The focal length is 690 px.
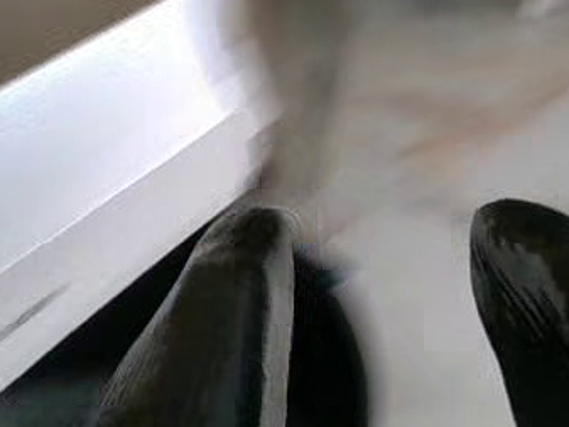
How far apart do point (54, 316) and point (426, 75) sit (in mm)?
689

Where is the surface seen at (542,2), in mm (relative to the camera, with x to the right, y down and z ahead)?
(346, -284, 909)

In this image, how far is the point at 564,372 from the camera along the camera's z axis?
69mm

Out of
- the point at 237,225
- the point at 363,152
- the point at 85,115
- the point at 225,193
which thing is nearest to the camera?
the point at 237,225

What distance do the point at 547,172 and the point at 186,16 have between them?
644mm

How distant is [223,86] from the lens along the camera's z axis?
331mm

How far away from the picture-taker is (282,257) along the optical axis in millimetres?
90

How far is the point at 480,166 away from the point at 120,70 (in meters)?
0.640

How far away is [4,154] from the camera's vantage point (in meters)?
0.254

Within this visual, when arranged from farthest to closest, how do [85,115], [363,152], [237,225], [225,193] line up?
[363,152]
[225,193]
[85,115]
[237,225]

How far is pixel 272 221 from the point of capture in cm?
9.5

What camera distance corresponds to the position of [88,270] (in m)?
0.313

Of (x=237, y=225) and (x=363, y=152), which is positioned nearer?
(x=237, y=225)

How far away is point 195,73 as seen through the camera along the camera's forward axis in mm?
313

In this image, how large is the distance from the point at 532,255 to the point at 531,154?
32.08 inches

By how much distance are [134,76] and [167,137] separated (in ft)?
0.120

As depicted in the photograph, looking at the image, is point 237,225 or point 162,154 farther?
point 162,154

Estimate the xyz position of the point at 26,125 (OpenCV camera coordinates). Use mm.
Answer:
(-95, -32, 256)

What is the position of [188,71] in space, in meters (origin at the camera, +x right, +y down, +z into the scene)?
(-0.043, -0.063, 0.308)

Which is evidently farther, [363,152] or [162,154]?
[363,152]

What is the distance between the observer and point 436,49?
905 millimetres

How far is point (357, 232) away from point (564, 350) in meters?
0.768

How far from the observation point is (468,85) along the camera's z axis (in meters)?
0.881
